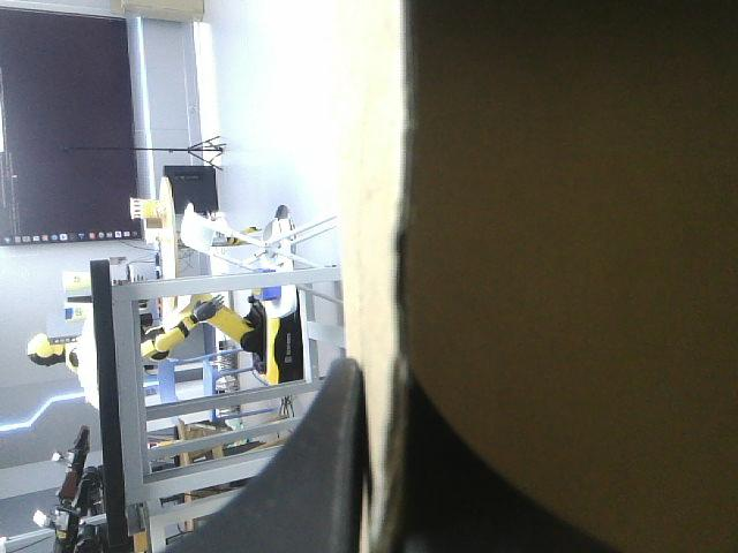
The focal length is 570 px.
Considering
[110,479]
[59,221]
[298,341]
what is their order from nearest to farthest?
[110,479] < [298,341] < [59,221]

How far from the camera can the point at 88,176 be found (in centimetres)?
450.7

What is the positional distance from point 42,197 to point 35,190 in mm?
69

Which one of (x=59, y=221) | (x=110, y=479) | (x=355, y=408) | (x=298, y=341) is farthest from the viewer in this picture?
(x=59, y=221)

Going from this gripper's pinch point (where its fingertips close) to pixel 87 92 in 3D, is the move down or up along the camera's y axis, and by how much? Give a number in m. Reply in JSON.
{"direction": "up", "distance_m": 1.270}

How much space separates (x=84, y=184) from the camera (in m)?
4.488

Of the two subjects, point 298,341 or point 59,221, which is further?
point 59,221

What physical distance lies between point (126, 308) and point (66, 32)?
12.976ft

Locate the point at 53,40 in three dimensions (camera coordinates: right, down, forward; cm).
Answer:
(-244.4, -163.4, 453.1)

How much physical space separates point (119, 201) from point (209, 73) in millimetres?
1355

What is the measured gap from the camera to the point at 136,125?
15.507ft

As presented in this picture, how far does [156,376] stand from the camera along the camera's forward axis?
419.5cm

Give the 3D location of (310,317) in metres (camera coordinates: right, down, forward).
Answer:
(-0.289, 0.372, 3.052)

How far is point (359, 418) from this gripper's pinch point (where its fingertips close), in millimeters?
27

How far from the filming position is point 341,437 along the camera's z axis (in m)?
0.085

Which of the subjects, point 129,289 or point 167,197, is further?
point 167,197

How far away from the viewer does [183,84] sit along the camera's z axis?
4921 mm

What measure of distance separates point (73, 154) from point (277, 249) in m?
2.810

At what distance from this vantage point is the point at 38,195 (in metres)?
4.344

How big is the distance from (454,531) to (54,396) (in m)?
4.923

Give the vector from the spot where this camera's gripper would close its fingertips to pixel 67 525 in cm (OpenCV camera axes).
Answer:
(-97.1, 87.7, 176.0)

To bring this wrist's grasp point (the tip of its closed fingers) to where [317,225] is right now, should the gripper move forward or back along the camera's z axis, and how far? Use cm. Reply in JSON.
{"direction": "forward", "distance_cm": 252.2}

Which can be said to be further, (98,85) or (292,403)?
(98,85)

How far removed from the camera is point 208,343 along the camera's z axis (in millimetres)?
4649

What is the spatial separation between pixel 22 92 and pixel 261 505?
5176mm

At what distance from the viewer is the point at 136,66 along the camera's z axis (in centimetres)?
478.7

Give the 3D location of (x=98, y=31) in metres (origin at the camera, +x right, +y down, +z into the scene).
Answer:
(-2.165, -1.768, 4.693)
